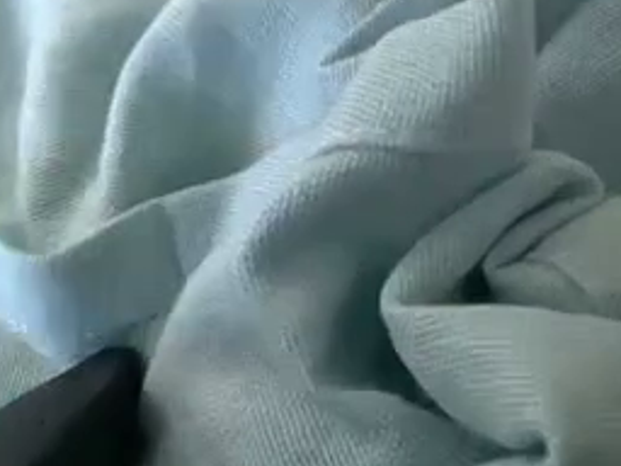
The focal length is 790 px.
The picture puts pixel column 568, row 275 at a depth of 9.5 cm.
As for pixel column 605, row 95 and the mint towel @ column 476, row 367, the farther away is pixel column 605, row 95.
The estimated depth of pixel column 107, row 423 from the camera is 8.8 cm.
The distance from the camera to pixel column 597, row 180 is 10.0 cm.
